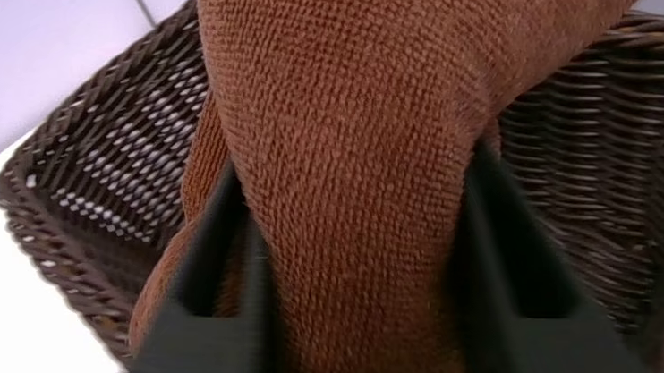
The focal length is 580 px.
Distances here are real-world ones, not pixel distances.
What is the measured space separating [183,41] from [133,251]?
12.9 cm

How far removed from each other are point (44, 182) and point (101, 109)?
2.06 inches

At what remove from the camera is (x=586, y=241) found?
281mm

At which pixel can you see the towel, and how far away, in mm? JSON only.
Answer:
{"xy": [370, 104], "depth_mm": 85}

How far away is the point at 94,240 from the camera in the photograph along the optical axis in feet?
0.94

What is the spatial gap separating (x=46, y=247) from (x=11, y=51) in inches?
13.59

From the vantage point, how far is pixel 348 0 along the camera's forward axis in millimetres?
84

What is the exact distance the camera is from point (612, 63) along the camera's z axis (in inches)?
9.18

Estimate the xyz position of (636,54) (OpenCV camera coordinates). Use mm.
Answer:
(116, -51, 226)

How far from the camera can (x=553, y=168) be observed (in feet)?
0.92

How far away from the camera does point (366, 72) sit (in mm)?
85

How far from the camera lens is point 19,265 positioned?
39.8cm

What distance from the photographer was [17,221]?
0.26 m

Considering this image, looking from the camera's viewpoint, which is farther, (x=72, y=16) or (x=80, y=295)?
(x=72, y=16)

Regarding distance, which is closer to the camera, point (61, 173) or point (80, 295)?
point (80, 295)

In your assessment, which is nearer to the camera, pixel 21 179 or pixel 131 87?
pixel 21 179

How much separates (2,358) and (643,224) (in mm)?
350

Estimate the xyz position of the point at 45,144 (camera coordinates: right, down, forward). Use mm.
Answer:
(-156, -23, 308)
